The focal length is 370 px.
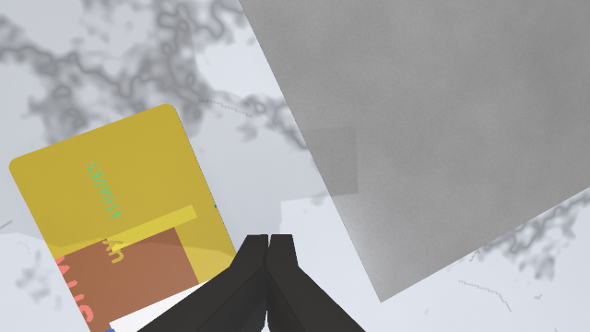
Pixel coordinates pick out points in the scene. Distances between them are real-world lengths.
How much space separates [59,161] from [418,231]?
0.415 ft

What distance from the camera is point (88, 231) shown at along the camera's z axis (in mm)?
121

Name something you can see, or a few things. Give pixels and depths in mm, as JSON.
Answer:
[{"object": "card", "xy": [126, 218], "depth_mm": 122}]

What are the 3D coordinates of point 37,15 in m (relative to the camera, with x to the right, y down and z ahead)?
(-0.079, -0.046, 0.113)

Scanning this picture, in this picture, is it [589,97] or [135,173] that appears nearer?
[135,173]

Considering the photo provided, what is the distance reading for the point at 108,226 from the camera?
122 millimetres

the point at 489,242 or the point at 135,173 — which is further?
the point at 489,242

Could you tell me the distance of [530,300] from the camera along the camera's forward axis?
0.151 metres

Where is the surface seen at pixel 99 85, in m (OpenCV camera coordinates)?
(-0.062, -0.026, 0.118)

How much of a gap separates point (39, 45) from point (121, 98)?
0.092 feet

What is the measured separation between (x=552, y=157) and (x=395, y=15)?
0.084m

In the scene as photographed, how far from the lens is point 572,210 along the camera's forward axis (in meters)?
0.150

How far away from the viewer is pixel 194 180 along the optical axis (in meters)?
0.125

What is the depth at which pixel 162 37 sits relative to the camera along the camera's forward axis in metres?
0.120

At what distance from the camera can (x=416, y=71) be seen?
0.439 feet

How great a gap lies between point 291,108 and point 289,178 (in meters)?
0.024

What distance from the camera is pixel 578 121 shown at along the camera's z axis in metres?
0.146
